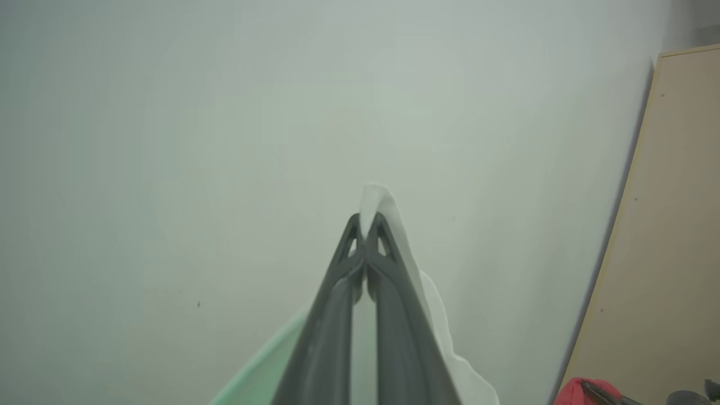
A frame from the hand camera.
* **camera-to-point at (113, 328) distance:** 35 cm
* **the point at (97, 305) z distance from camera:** 34 cm
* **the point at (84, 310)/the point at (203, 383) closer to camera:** the point at (84, 310)
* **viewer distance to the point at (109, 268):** 34 cm
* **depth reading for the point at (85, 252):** 33 cm
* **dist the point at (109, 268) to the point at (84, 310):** 6 cm
